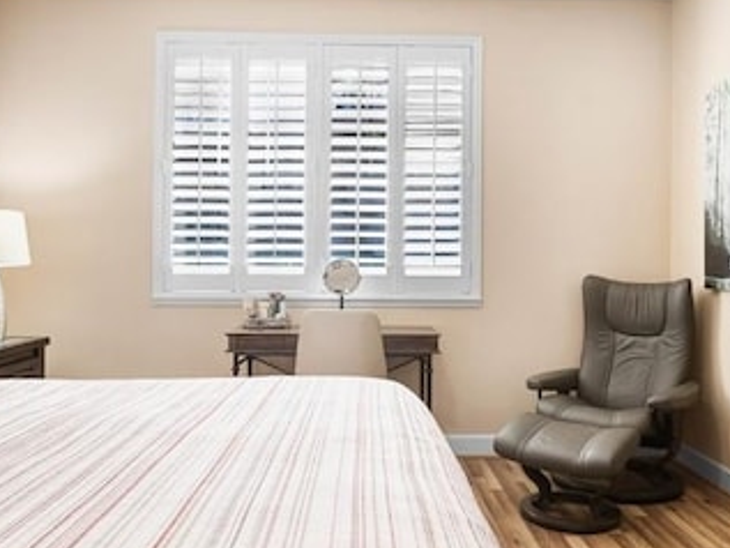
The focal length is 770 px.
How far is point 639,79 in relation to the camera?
4.55 meters

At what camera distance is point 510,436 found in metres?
3.46

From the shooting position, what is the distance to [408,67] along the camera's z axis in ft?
14.8

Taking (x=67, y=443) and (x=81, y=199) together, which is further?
(x=81, y=199)

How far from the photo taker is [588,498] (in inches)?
137

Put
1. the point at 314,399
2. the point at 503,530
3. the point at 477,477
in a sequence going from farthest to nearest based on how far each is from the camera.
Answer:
the point at 477,477
the point at 503,530
the point at 314,399

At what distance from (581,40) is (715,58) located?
0.81m

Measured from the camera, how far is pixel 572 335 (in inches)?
180

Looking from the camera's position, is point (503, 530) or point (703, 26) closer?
point (503, 530)

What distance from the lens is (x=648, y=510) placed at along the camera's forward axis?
3.61 meters

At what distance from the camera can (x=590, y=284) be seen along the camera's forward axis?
4.31 metres

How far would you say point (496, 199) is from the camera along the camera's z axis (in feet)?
14.9

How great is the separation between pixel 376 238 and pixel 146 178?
4.59 feet

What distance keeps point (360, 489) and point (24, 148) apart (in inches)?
152

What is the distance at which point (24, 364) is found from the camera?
372 cm

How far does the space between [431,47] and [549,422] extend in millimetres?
2292

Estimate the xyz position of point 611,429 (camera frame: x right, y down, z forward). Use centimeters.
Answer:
(108, 68, 337)

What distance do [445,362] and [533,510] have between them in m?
1.24

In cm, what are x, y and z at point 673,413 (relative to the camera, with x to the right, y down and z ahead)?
(156, 70, 389)

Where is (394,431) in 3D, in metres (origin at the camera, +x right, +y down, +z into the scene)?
(0.07, 0.38, 1.87)

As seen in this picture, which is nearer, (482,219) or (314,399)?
(314,399)

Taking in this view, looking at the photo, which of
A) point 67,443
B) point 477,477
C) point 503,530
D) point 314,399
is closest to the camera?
point 67,443

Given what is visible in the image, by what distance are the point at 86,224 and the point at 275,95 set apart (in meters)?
1.34
